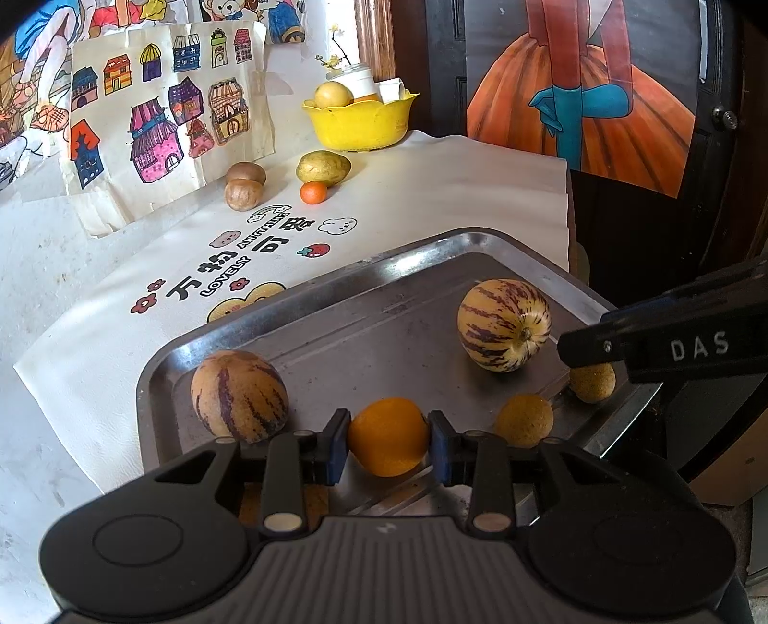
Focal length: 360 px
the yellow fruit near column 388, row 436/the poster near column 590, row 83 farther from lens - The poster
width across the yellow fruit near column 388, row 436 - 3 cm
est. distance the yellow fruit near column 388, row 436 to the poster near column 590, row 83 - 92 cm
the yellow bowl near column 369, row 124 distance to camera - 52 cm
